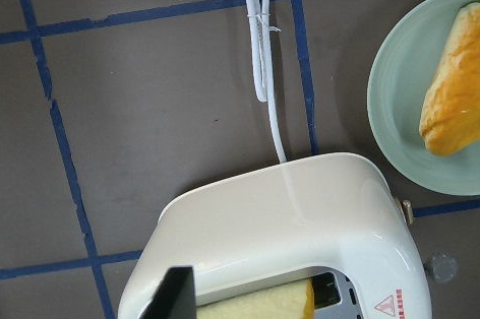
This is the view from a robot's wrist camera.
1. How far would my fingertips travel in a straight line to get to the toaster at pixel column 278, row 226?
194 mm away.
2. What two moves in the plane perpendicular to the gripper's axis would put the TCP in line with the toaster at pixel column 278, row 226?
Shift 29 mm to the left and 50 mm down.
